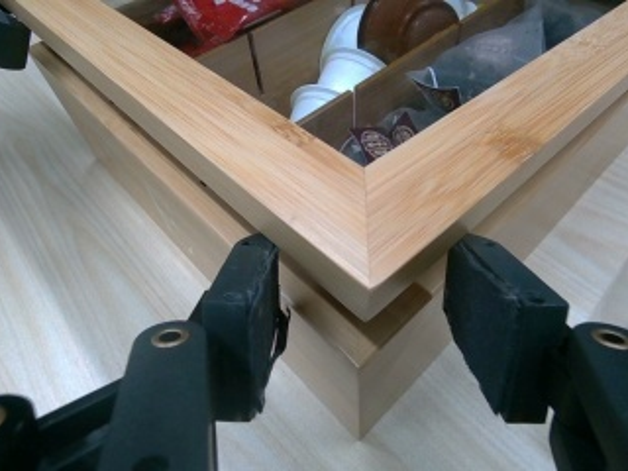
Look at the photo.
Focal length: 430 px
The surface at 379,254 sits 3.1 inches from the camera.
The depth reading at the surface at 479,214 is 3.6 inches.
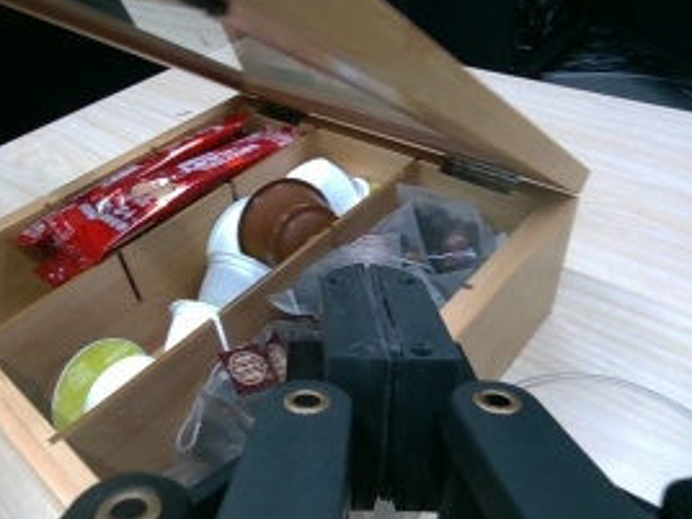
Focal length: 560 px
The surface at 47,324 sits 9.2 inches from the camera.
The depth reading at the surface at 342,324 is 3.6 inches.
